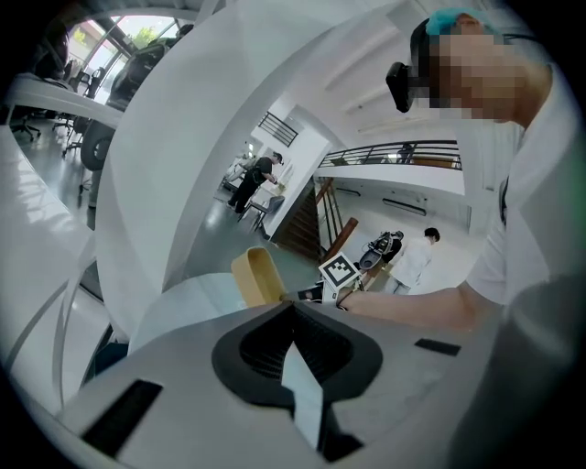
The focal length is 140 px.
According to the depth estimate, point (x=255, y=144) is 4.89 m from the camera.
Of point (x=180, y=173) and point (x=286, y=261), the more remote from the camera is point (x=286, y=261).
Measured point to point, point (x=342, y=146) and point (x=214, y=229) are 6.20 m apart.
